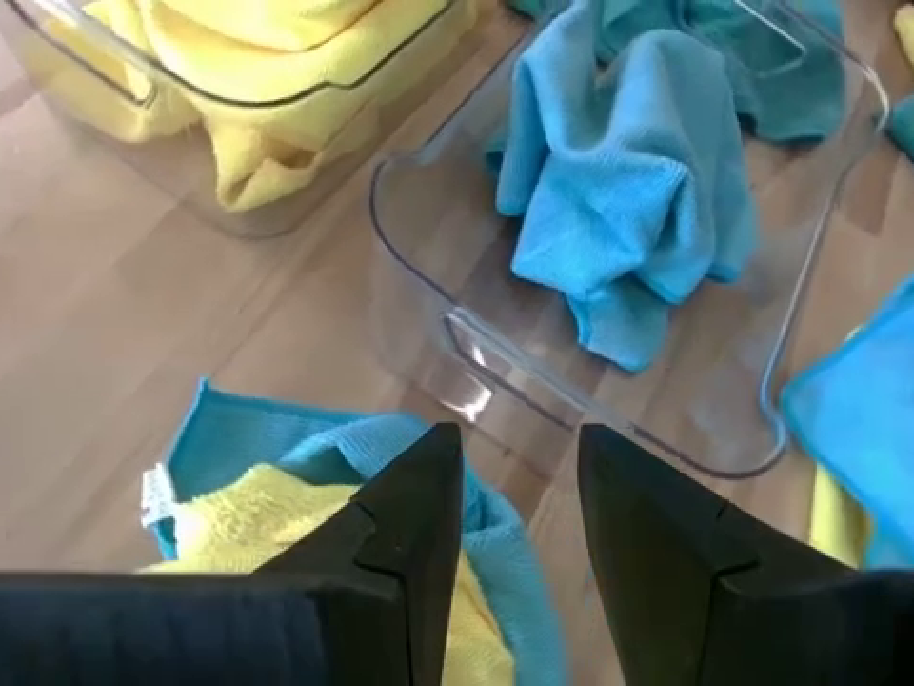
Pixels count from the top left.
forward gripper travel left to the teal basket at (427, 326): 19.3cm
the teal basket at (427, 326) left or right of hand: left
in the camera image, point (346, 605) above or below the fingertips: below
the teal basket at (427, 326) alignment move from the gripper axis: 3.2cm left; 3.8cm down
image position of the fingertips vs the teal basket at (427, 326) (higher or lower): lower
